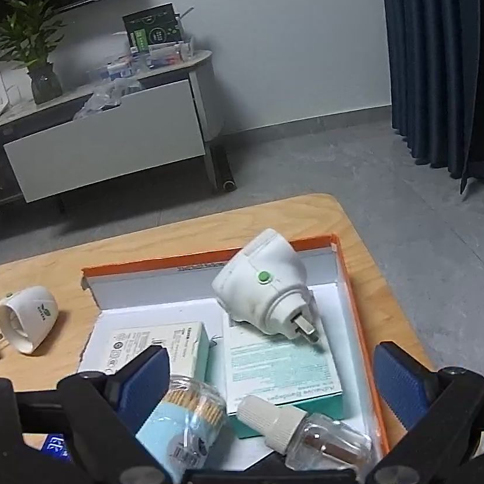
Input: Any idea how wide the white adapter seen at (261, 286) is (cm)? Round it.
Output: 5 centimeters
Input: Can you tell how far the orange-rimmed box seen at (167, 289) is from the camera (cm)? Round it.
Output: 37 centimeters
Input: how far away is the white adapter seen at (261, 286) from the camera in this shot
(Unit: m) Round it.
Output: 0.27 meters
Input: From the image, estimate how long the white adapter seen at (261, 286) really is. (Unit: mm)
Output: 74 millimeters
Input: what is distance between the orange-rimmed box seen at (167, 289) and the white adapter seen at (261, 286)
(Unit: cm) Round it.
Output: 14 centimeters
